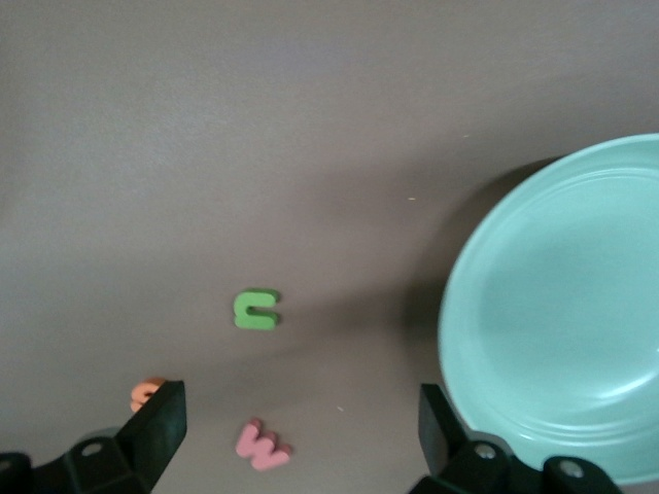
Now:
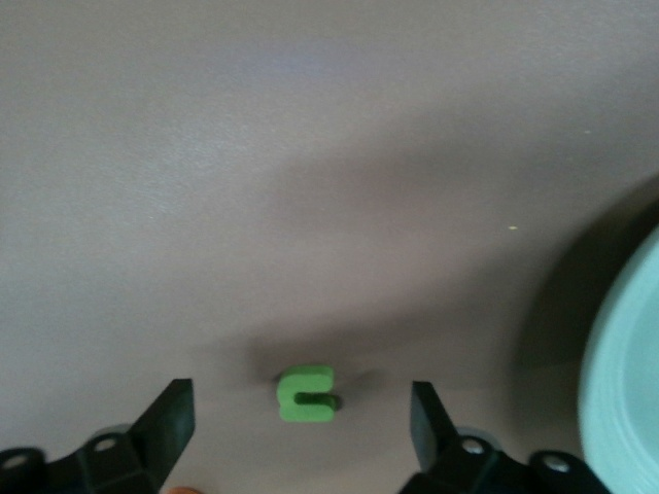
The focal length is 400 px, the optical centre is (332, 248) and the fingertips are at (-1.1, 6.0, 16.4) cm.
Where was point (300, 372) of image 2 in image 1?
[252, 291]
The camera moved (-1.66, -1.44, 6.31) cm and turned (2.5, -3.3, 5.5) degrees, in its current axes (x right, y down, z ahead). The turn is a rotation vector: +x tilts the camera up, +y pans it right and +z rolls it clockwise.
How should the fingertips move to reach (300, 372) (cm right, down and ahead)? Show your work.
Match in image 1: (252, 291)
Lens distortion: small
Corrected for the turn = (252, 291) rotated by (-2.5, 3.3, -5.5) degrees = (281, 315)
Disparity in y = 315 − 372 = -57 px
Pixels from centre = 315 − 248 = 67 px
Depth = (focal length × move down − pixels from centre × move ahead) ÷ disparity = (400 × (-1.44) − 67 × 6.31) ÷ (-57) = (-576 − 422.77) ÷ (-57) = -998.77 ÷ (-57) = 17.5 cm
Right of the camera = (x − centre x) × depth ÷ focal length = (300 − 332) × 17.5 ÷ 400 = -1.4 cm
Down from the camera = (y − centre y) × depth ÷ focal length = (372 − 248) × 17.5 ÷ 400 = 5.4 cm
From the fingertips = (right, down, depth) − fingertips = (-1.4, 5.4, 17.5) − (-1.1, 6.0, 16.4) = (-0.3, -0.6, 1.1) cm
Between the fingers? maybe
